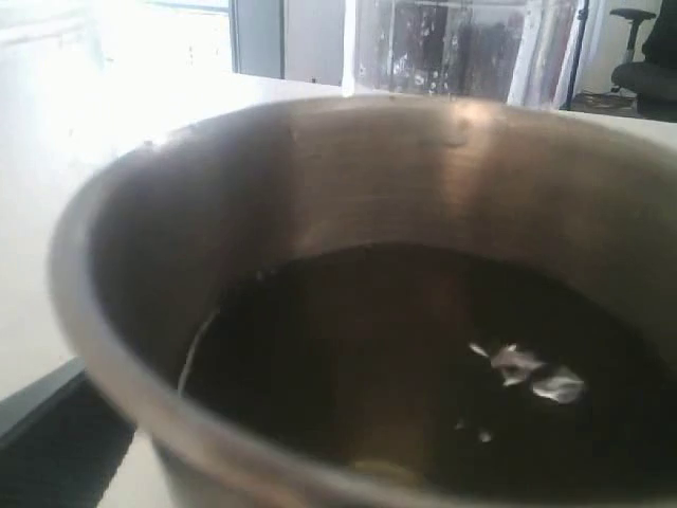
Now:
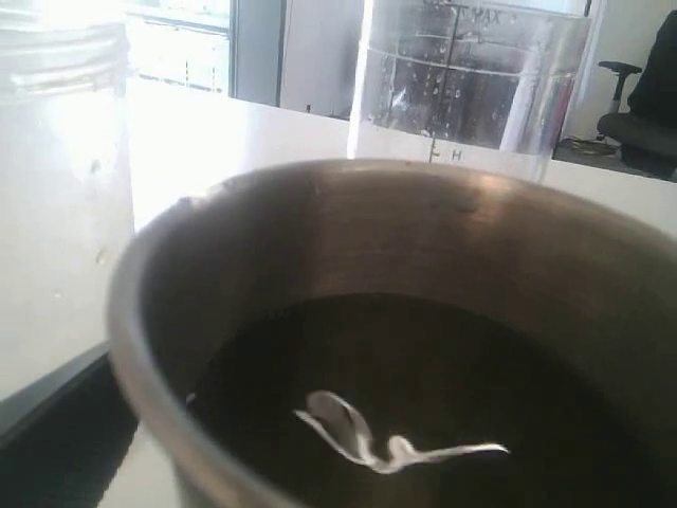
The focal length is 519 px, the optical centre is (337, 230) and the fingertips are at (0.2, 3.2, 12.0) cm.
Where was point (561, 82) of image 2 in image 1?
[560, 13]
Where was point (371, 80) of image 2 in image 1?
[364, 32]
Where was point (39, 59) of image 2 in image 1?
out of view
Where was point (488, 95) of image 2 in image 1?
[486, 38]
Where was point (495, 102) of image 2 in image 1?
[494, 44]
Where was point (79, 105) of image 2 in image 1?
[47, 61]
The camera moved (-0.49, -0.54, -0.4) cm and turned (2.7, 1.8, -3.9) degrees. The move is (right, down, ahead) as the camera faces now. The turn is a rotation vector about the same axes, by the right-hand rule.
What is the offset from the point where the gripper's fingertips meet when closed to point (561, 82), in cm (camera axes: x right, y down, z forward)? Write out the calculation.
Match in image 1: (560, 13)
Lens distortion: small, but the shift is too small to rely on once the turn is undone
Depth ≈ 19.2 cm
Right of the camera = (x − centre x) × depth ÷ focal length = (561 − 337) × 19.2 ÷ 519 = 8.3 cm
Down from the camera = (y − centre y) × depth ÷ focal length = (82 − 230) × 19.2 ÷ 519 = -5.5 cm
Offset = (right, down, depth) − fingertips = (8.3, -5.5, 19.2) − (0.2, 3.2, 12.0) = (8.1, -8.7, 7.2) cm
Would the fingertips close on that exact spot? no
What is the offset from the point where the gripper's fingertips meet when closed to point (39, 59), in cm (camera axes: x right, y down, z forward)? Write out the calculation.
Match in image 1: out of view, so can't triangulate
Depth ≈ 10.7 cm
Right of the camera = (x − centre x) × depth ÷ focal length = (39 − 337) × 10.7 ÷ 519 = -6.1 cm
Down from the camera = (y − centre y) × depth ÷ focal length = (59 − 230) × 10.7 ÷ 519 = -3.5 cm
Offset = (right, down, depth) − fingertips = (-6.1, -3.5, 10.7) − (0.2, 3.2, 12.0) = (-6.3, -6.7, -1.3) cm
Would the fingertips close on that exact spot? no
